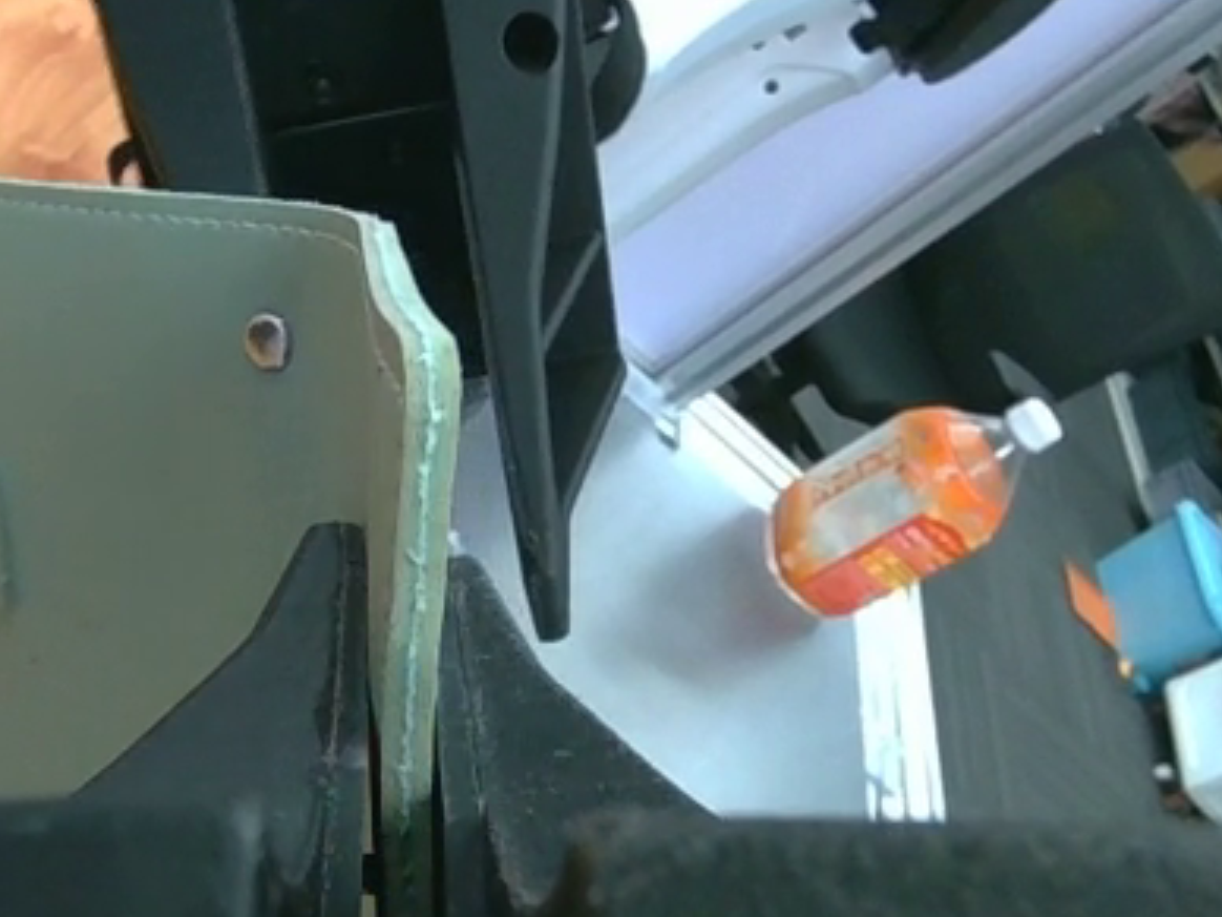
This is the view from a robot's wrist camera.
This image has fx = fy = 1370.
Edge to edge, the orange bottle spans 3.9 inches.
End to end, the orange bottle spans about 8.1 inches.
From where the picture was taken, the orange bottle is about 34.6 inches away.
